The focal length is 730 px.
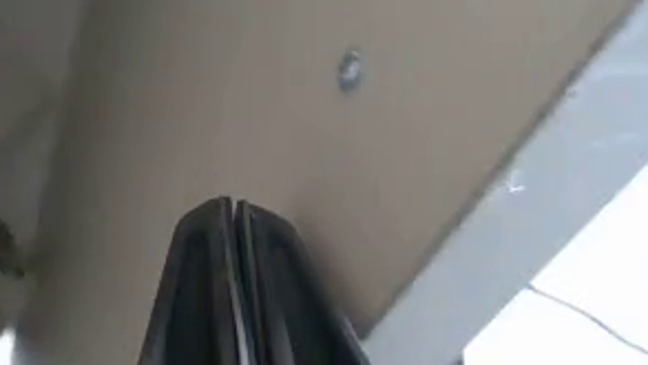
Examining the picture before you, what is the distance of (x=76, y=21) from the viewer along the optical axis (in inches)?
19.35

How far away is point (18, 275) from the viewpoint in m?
0.607

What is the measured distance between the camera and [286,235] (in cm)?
11.8

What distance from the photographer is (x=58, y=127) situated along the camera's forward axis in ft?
1.744

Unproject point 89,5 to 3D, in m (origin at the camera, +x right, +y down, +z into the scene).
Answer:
(-0.155, -0.118, 0.473)

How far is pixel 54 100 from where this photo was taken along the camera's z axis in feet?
1.723

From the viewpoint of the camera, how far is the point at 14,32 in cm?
50.6

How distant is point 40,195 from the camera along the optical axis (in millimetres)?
562

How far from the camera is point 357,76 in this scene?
132mm

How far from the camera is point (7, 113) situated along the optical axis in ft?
1.595
